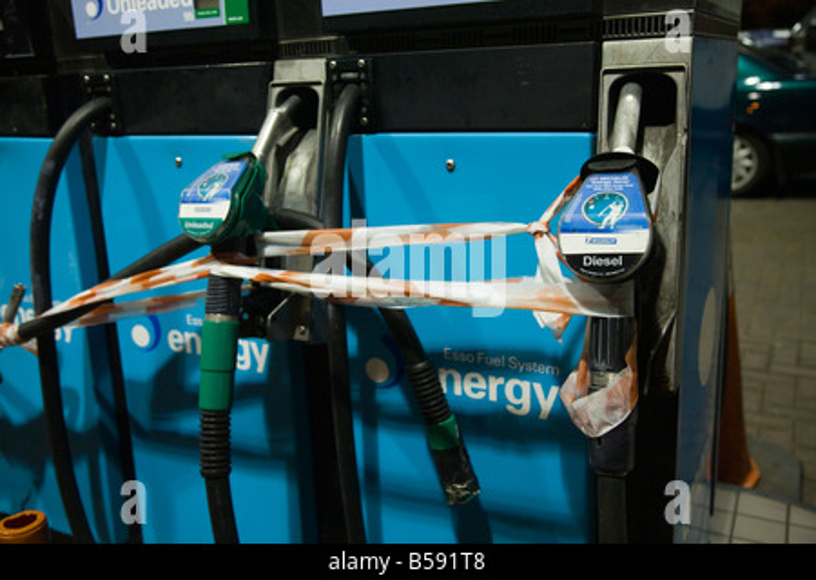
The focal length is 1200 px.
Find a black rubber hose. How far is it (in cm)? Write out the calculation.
Position in the image: (44, 305)
Endpoints: (69, 116), (77, 541)
Size in pixels = √((77 - 69)² + (541 - 116)²) = 425 px
Real size ≈ 61.3 cm
Depth = focal length · real size / size in pixels = 1200 · 61.3 / 425 = 173.1 cm
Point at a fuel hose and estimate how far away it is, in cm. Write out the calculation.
Position in the image: (336, 356)
Endpoints: (336, 541), (343, 87)
Size in pixels = √((343 - 336)² + (541 - 87)²) = 454 px
Real size ≈ 58.3 cm
Depth = focal length · real size / size in pixels = 1200 · 58.3 / 454 = 154.1 cm
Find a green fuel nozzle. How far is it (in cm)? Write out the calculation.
Position in the image: (225, 227)
Endpoints: (214, 539), (276, 107)
Size in pixels = √((276 - 214)² + (539 - 107)²) = 436 px
Real size ≈ 53.3 cm
Depth = focal length · real size / size in pixels = 1200 · 53.3 / 436 = 146.7 cm
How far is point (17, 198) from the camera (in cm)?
188.9
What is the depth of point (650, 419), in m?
1.574
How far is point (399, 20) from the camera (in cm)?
153.6
